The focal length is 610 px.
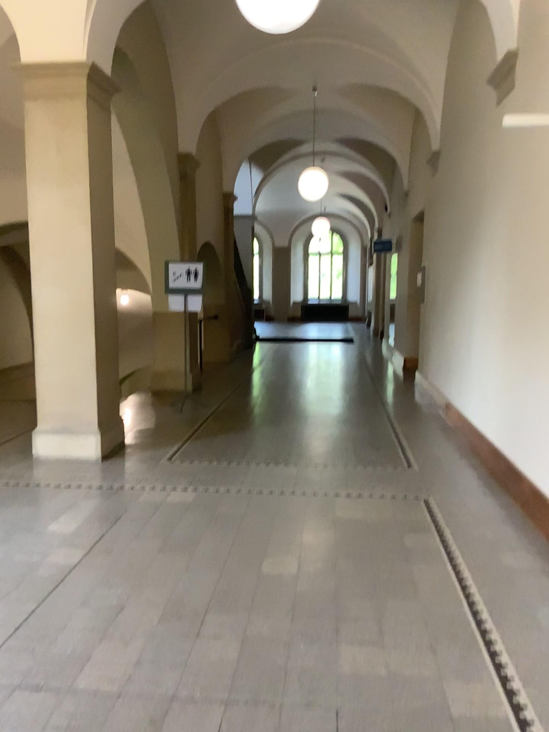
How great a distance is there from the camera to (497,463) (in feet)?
15.2

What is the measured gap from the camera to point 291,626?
2.83 m

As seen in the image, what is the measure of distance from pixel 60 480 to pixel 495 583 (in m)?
3.34

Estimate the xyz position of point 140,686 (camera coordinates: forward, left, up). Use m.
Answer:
(2.38, 0.52, -1.28)

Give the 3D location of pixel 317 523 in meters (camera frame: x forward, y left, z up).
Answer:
(4.12, -0.30, -1.12)

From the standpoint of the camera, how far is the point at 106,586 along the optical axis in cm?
320

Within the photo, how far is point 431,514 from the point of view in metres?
4.29

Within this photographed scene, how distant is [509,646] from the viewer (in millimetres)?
2693

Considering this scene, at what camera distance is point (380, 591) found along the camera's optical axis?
3180 millimetres

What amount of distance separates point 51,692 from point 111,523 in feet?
5.79

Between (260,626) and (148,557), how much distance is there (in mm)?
987

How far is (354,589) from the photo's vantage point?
10.5 feet

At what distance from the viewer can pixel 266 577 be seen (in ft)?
10.9

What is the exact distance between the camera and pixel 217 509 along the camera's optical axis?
4.38 meters

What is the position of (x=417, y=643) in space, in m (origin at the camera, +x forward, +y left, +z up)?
(2.70, -0.64, -1.27)
